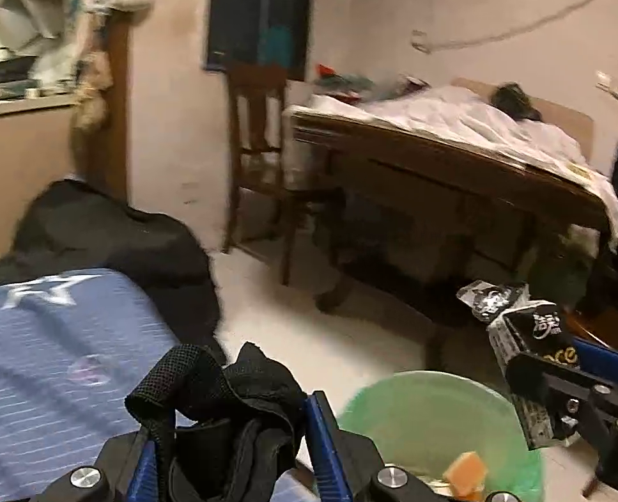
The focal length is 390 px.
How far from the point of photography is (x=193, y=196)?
1.749 m

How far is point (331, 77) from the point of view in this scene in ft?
6.731

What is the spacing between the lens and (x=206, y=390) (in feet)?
0.332

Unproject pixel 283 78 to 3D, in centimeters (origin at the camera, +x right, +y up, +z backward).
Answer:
(-9.9, 87.4, -186.2)

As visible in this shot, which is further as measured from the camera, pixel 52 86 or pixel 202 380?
pixel 52 86

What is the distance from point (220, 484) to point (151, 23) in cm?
165.0

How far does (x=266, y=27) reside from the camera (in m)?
1.856

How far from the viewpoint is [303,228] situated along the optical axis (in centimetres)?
240.3

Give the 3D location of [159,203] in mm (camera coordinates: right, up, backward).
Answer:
(-641, 218, -1617)

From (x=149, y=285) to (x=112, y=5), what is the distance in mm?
1065

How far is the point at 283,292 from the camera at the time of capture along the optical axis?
164.9 cm

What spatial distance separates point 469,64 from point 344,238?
3.707 ft

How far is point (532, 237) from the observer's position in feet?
5.396

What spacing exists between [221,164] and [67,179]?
719 millimetres

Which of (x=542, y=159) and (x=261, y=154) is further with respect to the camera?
(x=261, y=154)

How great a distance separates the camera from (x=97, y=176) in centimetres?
153.0

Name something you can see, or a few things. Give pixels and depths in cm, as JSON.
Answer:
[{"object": "green-lined trash bin", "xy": [426, 429], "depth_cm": 47.5}, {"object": "black bag", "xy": [113, 243], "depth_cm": 114.8}, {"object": "crumpled black cloth", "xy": [228, 442], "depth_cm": 9.7}, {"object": "chair", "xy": [260, 154], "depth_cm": 189.2}, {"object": "packet", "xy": [522, 333], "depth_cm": 15.4}, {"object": "wooden table", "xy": [464, 167], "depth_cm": 77.7}]

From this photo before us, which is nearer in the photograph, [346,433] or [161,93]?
[346,433]
